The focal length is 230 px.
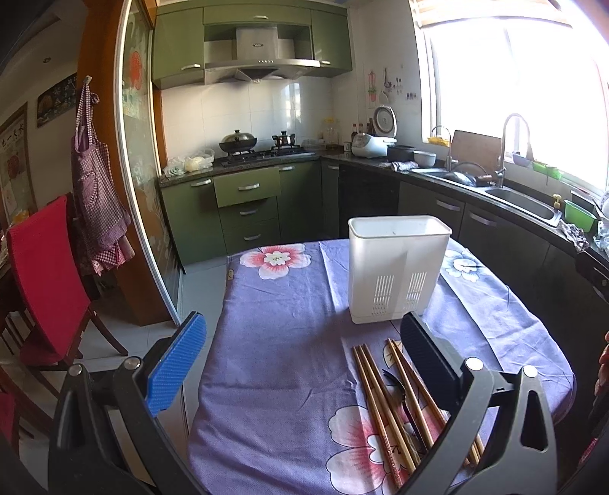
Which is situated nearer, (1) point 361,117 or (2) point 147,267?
(2) point 147,267

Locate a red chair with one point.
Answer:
[46,274]

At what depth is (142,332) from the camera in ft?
3.968

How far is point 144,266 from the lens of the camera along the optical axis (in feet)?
3.526

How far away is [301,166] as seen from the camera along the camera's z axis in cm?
178.0

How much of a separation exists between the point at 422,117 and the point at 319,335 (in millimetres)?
1728

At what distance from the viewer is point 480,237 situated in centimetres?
73.0

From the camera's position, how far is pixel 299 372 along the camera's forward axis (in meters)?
0.285

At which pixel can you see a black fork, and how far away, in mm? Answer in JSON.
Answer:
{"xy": [400, 385], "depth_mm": 251}

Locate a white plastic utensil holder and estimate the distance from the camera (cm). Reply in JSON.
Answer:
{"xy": [396, 267], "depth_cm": 29.9}

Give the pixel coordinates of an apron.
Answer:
(95,190)

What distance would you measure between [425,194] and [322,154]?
1.145 metres

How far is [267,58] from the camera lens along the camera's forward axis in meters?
1.472

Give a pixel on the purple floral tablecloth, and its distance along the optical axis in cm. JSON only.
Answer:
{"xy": [282, 343], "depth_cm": 33.5}

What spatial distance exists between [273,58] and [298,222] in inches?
59.09

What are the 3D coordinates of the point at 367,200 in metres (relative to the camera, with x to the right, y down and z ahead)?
(0.407, -0.307, 1.401)

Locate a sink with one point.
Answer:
(522, 198)

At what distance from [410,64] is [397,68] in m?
0.136

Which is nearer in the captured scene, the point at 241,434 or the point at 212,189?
the point at 241,434

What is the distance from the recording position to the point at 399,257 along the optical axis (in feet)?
0.958

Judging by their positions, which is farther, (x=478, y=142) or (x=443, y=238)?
(x=478, y=142)

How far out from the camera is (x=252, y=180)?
1.596 metres

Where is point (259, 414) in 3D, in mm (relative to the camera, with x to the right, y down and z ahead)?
(-53, 201, 230)
